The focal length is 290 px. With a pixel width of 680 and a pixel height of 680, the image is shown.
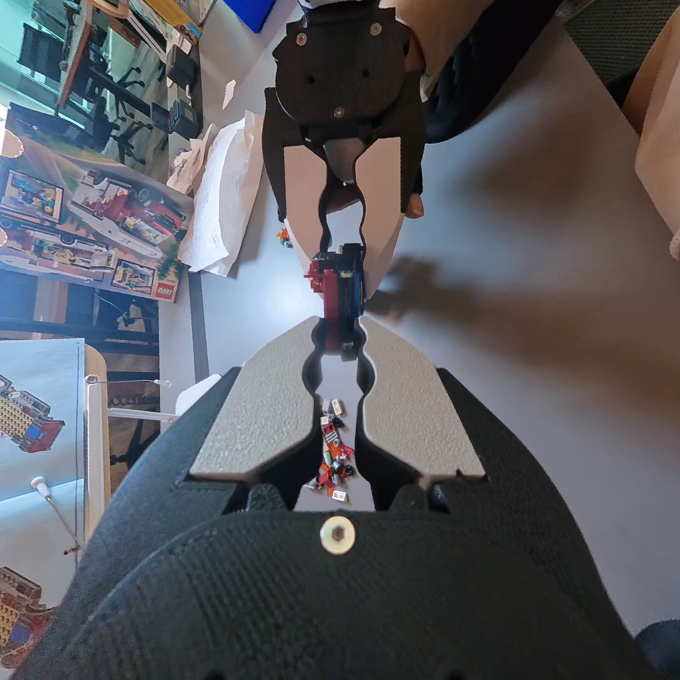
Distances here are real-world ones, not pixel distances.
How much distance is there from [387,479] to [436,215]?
0.269m

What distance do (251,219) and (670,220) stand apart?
1.551ft

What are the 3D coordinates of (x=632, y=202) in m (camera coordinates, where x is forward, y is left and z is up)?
(0.191, -0.196, 0.092)

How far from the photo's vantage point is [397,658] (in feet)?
0.124

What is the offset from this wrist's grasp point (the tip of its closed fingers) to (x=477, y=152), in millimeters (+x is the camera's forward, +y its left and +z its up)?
(113, -125, 161)

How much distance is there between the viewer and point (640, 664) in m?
0.041

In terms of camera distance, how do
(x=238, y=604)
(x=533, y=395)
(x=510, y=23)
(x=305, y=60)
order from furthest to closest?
(x=510, y=23)
(x=533, y=395)
(x=305, y=60)
(x=238, y=604)

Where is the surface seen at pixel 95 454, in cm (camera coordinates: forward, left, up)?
(32.3, 27.7, -13.0)

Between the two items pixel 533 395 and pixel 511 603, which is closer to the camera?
pixel 511 603

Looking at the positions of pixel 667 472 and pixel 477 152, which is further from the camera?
pixel 477 152

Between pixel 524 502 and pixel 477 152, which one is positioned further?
pixel 477 152

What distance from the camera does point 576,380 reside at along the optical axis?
19.9 centimetres

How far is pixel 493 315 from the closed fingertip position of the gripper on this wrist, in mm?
157

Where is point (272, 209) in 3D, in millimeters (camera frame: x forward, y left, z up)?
(437, 104, 200)

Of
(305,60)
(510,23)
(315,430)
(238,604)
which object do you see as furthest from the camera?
(510,23)

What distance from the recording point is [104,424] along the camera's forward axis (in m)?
0.358

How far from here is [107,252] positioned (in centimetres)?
50.7

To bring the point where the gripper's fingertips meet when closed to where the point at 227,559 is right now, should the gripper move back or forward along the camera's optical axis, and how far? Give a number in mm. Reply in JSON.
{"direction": "back", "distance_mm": 98}

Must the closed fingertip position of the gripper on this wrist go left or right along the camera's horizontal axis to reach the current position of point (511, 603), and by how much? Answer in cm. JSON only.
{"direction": "right", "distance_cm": 2.6}

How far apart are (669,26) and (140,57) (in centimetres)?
562.7

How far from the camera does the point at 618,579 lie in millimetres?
175

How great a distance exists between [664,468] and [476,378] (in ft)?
0.373

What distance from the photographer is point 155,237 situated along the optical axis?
0.553 m

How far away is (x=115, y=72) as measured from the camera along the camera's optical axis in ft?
12.758

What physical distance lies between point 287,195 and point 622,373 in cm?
24.2

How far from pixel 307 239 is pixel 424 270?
14.2 cm

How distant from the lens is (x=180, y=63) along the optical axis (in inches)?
29.14
